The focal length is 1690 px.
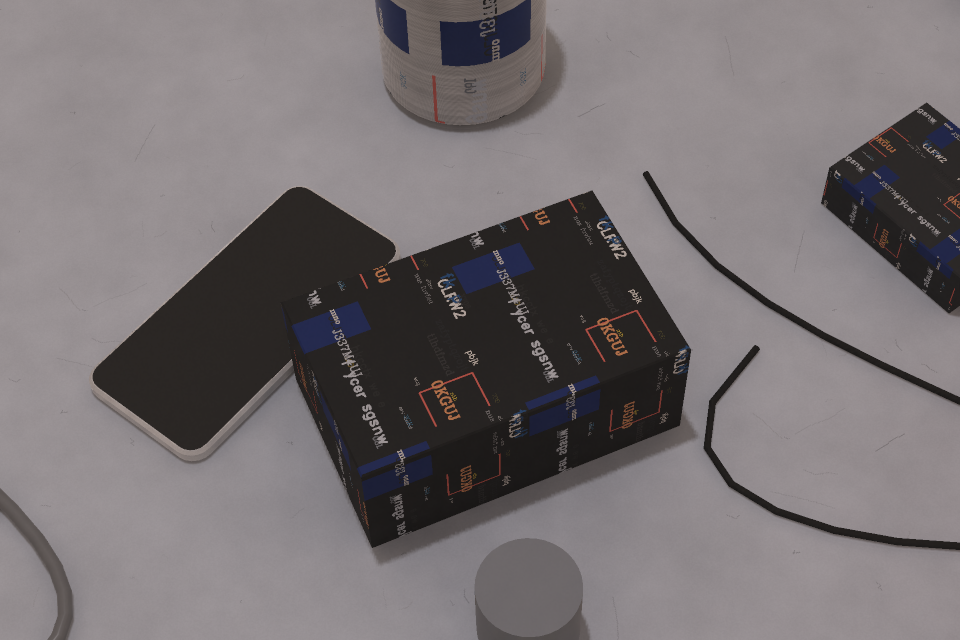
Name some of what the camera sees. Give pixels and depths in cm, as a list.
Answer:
- cylinder (528,593): 69.4 cm
- phone (233,324): 81.1 cm

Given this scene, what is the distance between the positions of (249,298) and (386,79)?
0.153 meters

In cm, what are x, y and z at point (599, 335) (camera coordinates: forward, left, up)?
(73.5, -5.2, -0.7)

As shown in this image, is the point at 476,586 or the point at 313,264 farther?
the point at 313,264

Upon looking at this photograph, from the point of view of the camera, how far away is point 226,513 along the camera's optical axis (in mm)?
762

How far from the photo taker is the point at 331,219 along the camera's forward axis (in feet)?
2.778

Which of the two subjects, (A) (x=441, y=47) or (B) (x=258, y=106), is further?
(B) (x=258, y=106)

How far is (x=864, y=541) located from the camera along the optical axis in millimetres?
748

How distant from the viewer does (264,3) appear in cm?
94.7

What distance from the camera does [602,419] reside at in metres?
0.746

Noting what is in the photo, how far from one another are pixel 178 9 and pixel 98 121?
90mm

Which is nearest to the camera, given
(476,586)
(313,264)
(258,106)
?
(476,586)

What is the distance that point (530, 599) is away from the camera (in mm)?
692

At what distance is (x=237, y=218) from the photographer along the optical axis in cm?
85.9

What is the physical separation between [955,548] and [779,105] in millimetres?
269

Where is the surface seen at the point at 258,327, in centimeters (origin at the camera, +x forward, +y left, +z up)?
(81.0, 10.6, -0.4)

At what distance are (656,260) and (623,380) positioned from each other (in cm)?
12.8

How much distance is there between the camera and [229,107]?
902 mm
